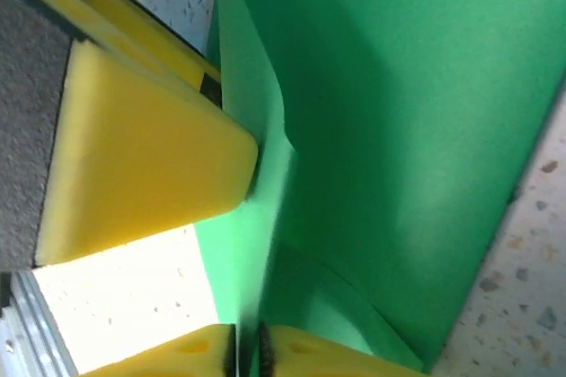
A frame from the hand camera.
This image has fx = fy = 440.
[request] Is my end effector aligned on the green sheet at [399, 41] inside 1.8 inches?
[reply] No
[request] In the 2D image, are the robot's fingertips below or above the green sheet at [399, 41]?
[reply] Below
